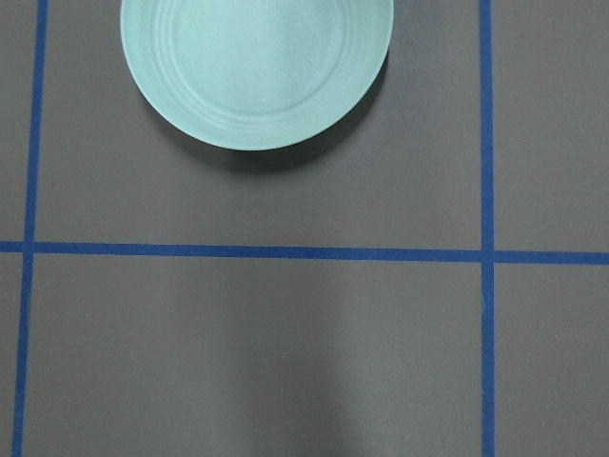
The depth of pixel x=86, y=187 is 15.7 inches.
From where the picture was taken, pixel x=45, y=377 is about 15.5 inches away.
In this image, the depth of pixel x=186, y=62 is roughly 15.3 inches.
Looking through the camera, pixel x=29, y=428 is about 15.5 inches away.
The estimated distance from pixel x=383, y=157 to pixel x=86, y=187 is 10.5 inches.
